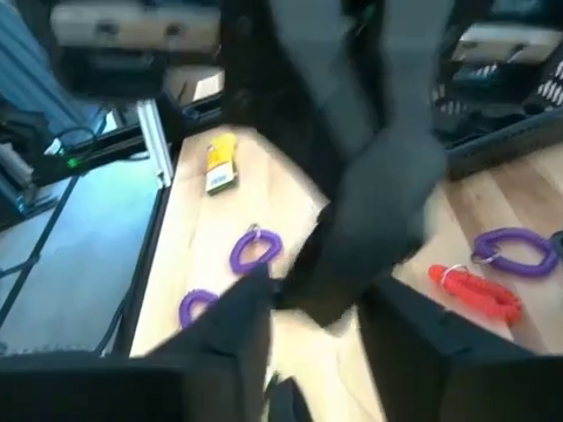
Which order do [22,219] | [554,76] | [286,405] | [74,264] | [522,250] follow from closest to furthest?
[286,405], [522,250], [554,76], [74,264], [22,219]

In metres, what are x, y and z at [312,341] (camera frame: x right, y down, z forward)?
(0.025, 0.104, 0.301)

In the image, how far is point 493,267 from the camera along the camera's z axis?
0.951ft

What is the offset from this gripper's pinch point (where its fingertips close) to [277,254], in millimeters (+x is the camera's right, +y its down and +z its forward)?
(-15, 25, 262)

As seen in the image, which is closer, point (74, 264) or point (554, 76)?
point (554, 76)

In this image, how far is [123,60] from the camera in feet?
0.408

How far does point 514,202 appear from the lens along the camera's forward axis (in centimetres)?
32.3

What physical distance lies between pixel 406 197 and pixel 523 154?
1.093 feet

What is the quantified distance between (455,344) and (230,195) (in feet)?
1.342

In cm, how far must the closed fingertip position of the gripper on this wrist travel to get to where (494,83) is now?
11.6

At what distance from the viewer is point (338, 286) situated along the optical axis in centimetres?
8.6

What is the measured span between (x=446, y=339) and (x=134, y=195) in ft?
7.012

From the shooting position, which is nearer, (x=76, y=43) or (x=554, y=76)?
(x=76, y=43)

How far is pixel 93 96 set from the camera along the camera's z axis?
0.422 ft

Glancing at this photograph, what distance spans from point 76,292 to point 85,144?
126.1 cm

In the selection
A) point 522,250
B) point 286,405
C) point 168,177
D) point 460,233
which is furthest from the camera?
point 168,177

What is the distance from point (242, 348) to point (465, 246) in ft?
0.969

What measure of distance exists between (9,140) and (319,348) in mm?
574

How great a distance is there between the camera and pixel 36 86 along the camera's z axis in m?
2.328

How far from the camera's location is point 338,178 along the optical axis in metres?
0.084

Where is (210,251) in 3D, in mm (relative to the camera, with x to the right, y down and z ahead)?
(-76, 43, 407)

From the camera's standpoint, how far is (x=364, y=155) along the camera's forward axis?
82 millimetres

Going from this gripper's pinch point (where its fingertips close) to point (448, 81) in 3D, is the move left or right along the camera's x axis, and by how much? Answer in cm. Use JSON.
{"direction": "right", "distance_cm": 5.9}

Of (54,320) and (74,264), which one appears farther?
(74,264)

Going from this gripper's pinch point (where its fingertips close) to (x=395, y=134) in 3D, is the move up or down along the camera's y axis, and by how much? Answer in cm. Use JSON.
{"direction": "up", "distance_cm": 3.5}

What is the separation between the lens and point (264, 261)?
1.202 feet

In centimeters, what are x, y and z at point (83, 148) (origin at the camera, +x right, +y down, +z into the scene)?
(-33.2, -10.5, 63.7)
